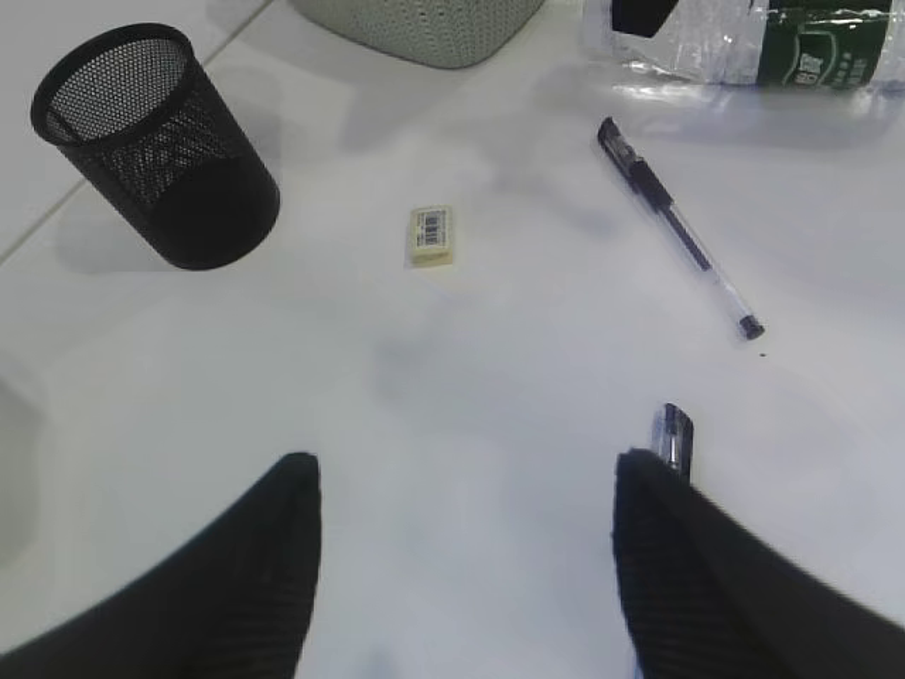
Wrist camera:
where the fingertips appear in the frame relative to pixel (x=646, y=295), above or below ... below
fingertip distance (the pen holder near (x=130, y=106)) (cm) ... 34.5
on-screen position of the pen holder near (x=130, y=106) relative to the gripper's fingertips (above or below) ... above
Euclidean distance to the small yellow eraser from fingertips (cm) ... 27.2
